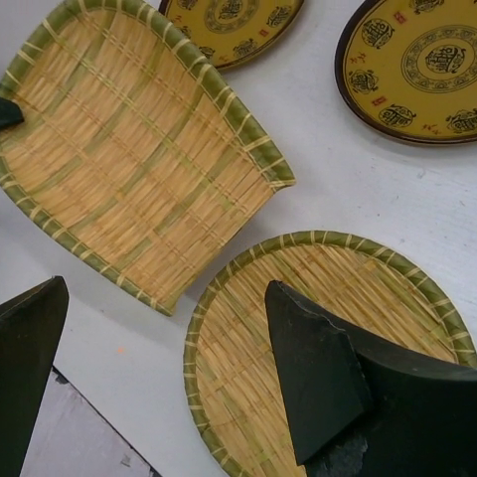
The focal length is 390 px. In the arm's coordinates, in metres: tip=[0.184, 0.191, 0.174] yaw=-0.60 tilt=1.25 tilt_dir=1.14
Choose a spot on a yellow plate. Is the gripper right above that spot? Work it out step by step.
Yellow plate: pixel (418, 60)
Where the gripper would land: (268, 329)
Gap right in the picture: about 0.125 m
Gap up in the picture: about 0.189 m
Picture right, in the arm's axes = (cos(yaw), sin(yaw)) = (cos(-0.60), sin(-0.60)) = (0.825, -0.565)
Picture up, in the arm's axes = (-sin(yaw), cos(yaw)) = (0.565, 0.825)
Move = gap right * picture right + gap up * picture up = 0.125 * (0.825, -0.565) + 0.189 * (0.565, 0.825) = (0.210, 0.085) m
Target = tip + move = (0.184, 0.191) + (0.210, 0.085) = (0.394, 0.276) m
Length of the move = sqrt(0.210^2 + 0.085^2) = 0.227 m
Lined up (within 0.02 m)? 0.227 >= 0.02, so no
